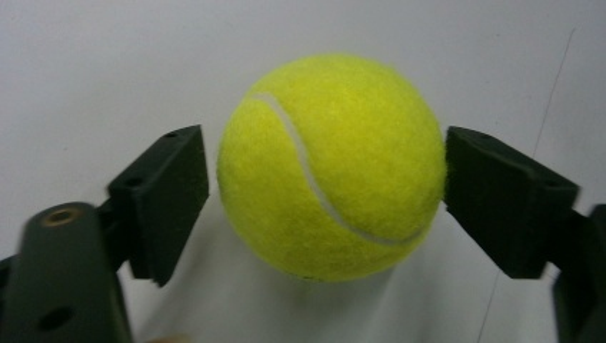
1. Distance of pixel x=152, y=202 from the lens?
2.7 inches
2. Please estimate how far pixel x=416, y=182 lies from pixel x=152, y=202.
2.3 inches
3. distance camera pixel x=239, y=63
5.9 inches
